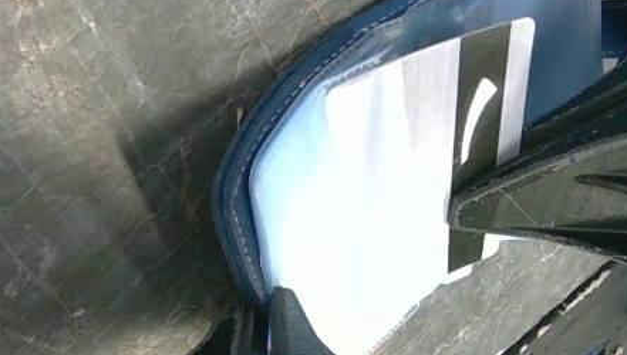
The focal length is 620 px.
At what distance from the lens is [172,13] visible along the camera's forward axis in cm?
11.2

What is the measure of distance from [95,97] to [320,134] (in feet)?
0.164

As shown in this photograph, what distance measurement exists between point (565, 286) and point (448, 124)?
0.177 metres

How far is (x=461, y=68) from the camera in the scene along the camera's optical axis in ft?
0.507

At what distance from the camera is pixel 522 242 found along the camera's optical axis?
0.248 metres

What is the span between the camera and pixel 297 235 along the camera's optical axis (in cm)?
14.3

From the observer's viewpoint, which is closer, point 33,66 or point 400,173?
point 33,66

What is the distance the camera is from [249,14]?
0.123m

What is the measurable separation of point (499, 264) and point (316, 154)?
0.432 ft

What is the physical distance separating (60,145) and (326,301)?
83mm

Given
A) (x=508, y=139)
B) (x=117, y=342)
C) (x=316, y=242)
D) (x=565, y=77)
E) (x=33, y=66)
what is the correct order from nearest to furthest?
1. (x=33, y=66)
2. (x=117, y=342)
3. (x=316, y=242)
4. (x=508, y=139)
5. (x=565, y=77)

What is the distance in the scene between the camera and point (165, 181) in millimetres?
122

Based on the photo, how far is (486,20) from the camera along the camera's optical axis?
0.162m

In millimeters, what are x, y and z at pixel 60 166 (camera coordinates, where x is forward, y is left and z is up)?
(106, 45, 2)

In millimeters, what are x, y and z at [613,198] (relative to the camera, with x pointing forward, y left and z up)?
(168, -79, -6)

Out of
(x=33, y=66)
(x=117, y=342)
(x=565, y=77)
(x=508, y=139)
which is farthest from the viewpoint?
(x=565, y=77)

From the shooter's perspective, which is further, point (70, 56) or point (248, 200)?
point (248, 200)

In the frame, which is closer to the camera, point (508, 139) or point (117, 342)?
point (117, 342)

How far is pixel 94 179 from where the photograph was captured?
112 millimetres

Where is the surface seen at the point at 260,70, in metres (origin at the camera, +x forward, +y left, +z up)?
(0.130, 0.011, 0.022)

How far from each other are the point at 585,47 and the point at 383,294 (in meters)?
0.099

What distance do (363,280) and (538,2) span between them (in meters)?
0.089

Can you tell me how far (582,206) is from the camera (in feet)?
0.562
